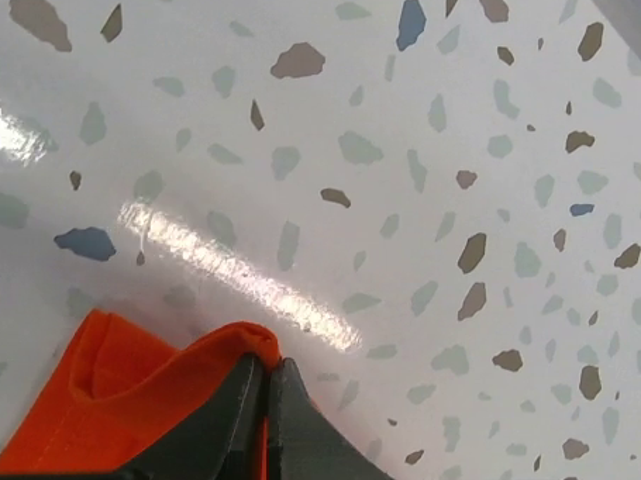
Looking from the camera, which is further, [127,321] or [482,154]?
[482,154]

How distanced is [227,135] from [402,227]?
0.085 m

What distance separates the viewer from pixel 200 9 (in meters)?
0.197

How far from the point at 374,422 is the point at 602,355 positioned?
0.469 feet

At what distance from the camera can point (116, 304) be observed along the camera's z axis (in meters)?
0.193

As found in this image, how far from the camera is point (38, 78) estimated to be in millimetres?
177

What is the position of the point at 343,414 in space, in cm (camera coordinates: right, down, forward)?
(1.0, 7.6, 23.6)

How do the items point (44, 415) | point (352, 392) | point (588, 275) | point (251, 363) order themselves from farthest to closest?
point (588, 275)
point (352, 392)
point (44, 415)
point (251, 363)

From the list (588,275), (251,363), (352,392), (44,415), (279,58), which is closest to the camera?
(251,363)

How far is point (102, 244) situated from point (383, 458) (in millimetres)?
155

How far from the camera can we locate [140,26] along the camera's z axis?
0.189 m

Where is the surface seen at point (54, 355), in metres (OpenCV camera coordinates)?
(-0.093, 0.040, 0.185)

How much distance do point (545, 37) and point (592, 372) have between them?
17.5 cm

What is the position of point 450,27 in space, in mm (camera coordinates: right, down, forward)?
(55, -90, 241)

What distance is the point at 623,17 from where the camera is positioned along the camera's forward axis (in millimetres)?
283

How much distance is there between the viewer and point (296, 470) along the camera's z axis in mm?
73

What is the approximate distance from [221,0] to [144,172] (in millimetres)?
68

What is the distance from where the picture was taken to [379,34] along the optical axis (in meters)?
0.227

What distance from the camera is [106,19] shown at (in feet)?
0.605

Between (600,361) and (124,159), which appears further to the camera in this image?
(600,361)

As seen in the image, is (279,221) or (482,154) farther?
(482,154)

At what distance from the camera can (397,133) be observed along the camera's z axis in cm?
23.5
